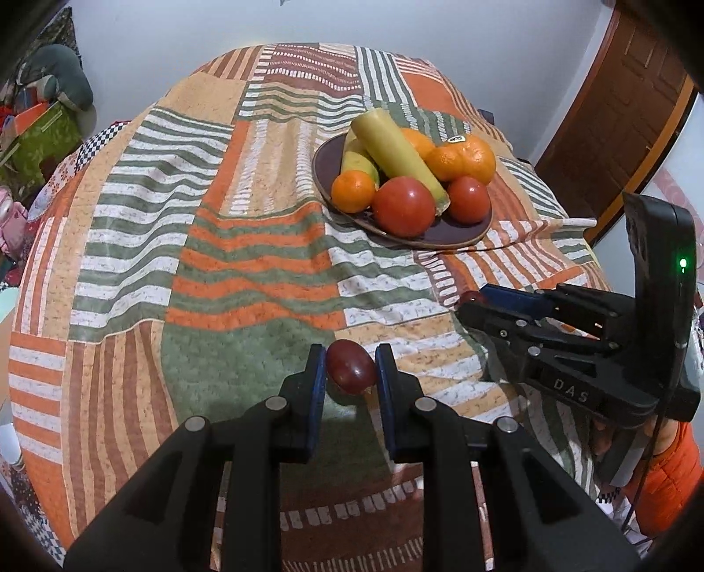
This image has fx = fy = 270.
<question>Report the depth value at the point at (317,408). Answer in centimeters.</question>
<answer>Looks like 8.3 cm.</answer>
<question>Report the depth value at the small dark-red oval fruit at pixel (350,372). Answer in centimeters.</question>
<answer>The camera is 11.2 cm from the small dark-red oval fruit at pixel (350,372).</answer>
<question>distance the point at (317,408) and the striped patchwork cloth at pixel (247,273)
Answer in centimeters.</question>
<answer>Just about 12.6 cm.</answer>
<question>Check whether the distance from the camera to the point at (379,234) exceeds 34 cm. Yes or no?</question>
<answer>No</answer>
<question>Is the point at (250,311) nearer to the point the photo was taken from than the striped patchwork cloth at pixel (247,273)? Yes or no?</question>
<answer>Yes</answer>
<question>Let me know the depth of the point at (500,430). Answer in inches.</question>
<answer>I'd say 2.5 in.</answer>
